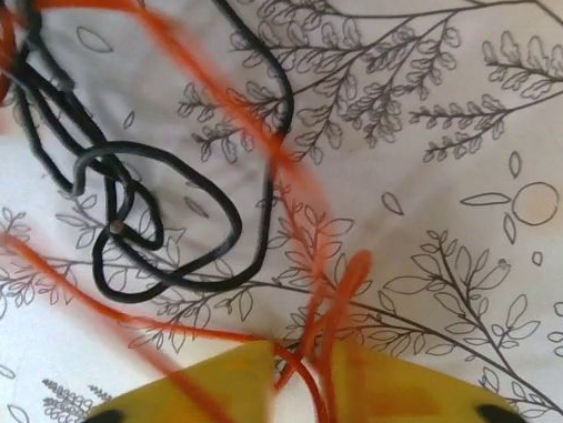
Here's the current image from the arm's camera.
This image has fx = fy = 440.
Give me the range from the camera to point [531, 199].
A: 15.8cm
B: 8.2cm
B
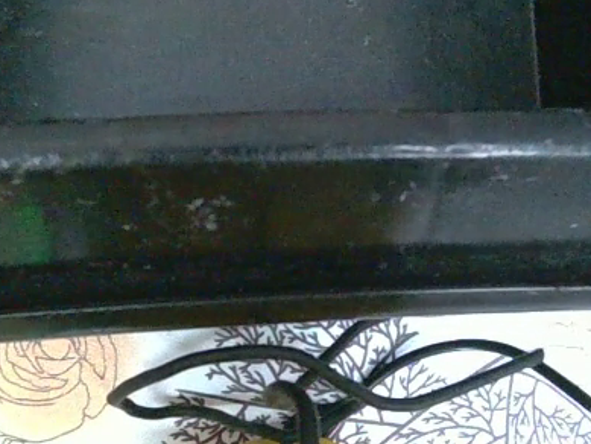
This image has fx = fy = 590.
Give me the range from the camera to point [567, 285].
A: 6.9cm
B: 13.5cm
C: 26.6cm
A
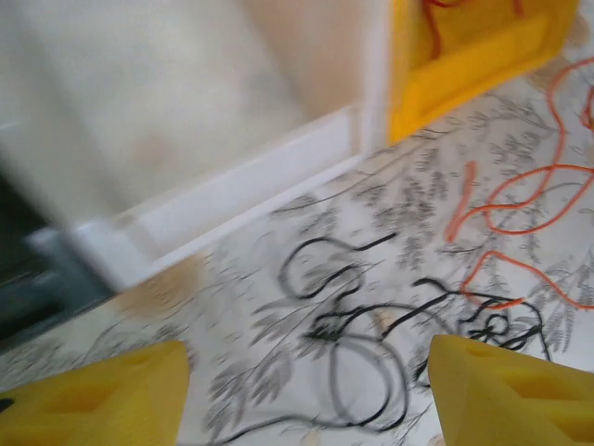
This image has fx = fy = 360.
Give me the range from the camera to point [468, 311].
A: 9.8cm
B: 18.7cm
B
